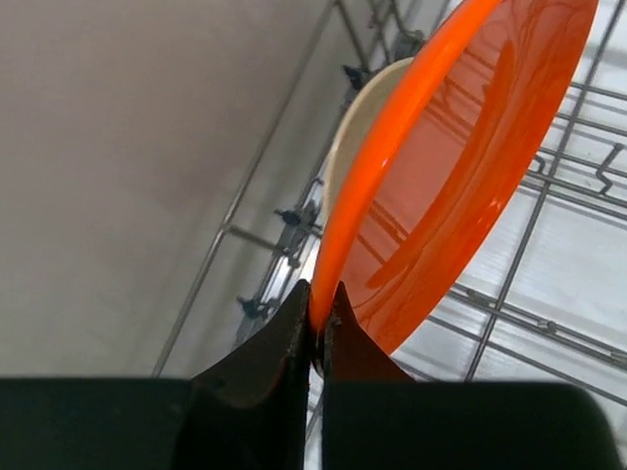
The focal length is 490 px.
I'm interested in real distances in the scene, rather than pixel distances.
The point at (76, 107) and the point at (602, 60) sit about 37.0 cm from each other.
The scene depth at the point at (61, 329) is 23.8 cm.
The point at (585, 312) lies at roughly 33.6 cm from the camera.
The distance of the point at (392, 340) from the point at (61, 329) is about 15.6 cm.
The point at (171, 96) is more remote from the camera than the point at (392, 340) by 3.6 cm.
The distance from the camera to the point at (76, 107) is 20.0 cm.
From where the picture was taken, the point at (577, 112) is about 36.0 cm away.
